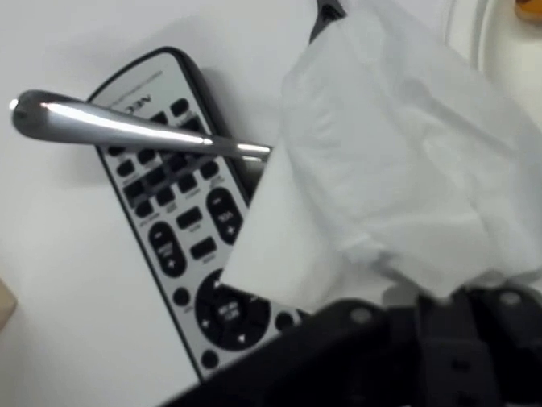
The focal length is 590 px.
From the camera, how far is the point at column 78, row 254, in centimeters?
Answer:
roughly 26.4 cm
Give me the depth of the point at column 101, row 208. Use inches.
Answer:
roughly 10.2 in
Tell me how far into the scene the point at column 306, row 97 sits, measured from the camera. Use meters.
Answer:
roughly 0.148 m
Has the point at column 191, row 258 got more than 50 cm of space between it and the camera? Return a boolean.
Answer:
false
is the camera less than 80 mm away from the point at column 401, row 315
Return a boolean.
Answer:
false
